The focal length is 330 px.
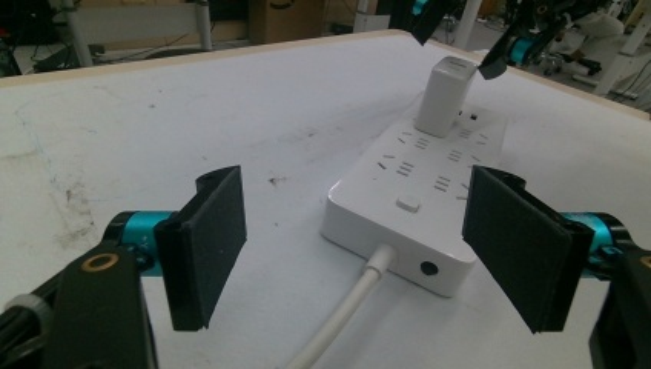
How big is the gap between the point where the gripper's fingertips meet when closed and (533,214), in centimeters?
5.3

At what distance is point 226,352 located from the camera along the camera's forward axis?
0.145 m

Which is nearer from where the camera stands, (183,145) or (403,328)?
(403,328)

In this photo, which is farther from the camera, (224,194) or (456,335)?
(456,335)

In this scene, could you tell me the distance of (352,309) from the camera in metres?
0.153

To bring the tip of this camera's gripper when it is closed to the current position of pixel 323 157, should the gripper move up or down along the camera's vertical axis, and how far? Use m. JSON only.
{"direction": "up", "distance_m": 0.030}

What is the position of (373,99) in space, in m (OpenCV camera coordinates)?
(0.056, -0.099, 0.387)

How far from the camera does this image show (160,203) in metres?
0.211

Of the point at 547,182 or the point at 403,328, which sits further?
the point at 547,182

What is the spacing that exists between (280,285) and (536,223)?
0.130m

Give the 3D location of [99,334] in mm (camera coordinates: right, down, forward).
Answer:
(-33, 22, 48)

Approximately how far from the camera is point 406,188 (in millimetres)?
206

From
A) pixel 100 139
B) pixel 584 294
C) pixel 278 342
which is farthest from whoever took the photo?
pixel 100 139

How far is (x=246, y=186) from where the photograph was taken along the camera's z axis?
9.25 inches

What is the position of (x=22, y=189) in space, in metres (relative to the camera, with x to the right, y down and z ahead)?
(-0.189, 0.003, 0.205)

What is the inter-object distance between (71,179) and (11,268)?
0.236ft

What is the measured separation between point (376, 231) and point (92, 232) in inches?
6.26

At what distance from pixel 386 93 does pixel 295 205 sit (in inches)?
9.38

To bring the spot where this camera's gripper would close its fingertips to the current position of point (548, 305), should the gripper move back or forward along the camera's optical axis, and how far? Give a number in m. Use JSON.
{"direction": "back", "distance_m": 0.041}

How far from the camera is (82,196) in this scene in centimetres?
20.8

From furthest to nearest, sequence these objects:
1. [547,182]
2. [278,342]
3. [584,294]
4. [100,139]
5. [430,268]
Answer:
[547,182], [100,139], [584,294], [430,268], [278,342]

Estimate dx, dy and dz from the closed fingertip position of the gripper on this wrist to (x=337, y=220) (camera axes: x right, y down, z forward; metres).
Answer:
(-0.003, 0.013, 0.078)

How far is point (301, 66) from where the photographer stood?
0.439m

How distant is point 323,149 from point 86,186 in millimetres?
171

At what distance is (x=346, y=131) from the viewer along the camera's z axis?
0.316 m

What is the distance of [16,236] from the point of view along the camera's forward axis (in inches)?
7.02

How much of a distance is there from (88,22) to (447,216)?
179.8 centimetres
